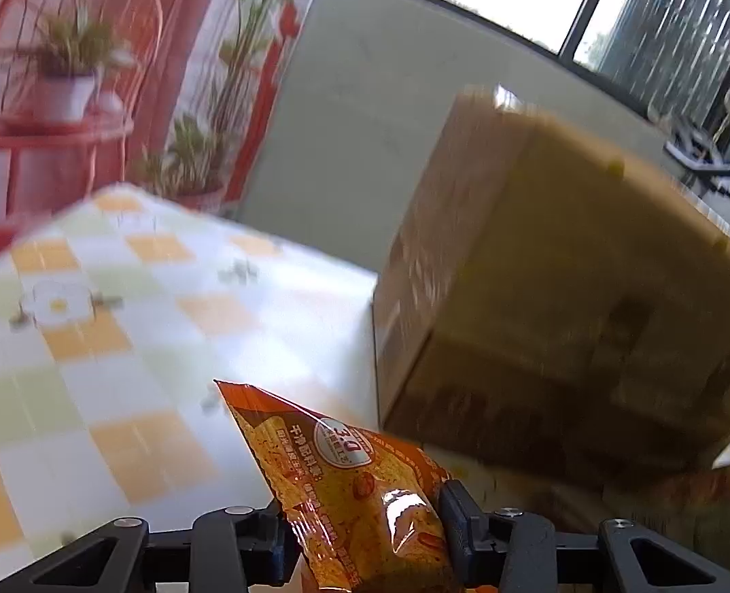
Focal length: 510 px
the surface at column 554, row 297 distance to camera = 25.6 centimetres
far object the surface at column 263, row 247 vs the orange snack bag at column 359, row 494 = the surface at column 263, row 247
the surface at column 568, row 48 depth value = 146.8 centimetres
